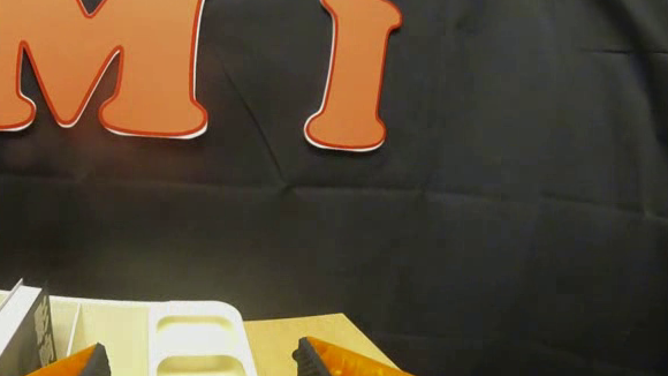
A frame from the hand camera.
Depth of the spot at pixel 115,250 from the viewer? Reply in plain English.
From the viewpoint of this photo, the spot at pixel 115,250 is 18.7 in away.
For this photo, is the spot at pixel 23,190 or the spot at pixel 370,195 closer to the camera? Reply in plain English.
Between the spot at pixel 370,195 and the spot at pixel 23,190, the nearer to the camera turns out to be the spot at pixel 23,190.
is the spot at pixel 372,298 more distant from the lens than the spot at pixel 126,275
Write 1 for yes and 0 for no.
1
Give me the depth of the spot at pixel 142,253. Reply in plain English.
The camera sees the spot at pixel 142,253 at a depth of 19.5 in.
How far does the spot at pixel 158,104 lie from the point of view of this shot? Reply in plain English.
The spot at pixel 158,104 appears at a camera distance of 17.0 in.
Could you work out the distance between the spot at pixel 158,104 and the spot at pixel 370,195? Reply in plain English.
From the spot at pixel 158,104 to the spot at pixel 370,195 it is 15.0 in.
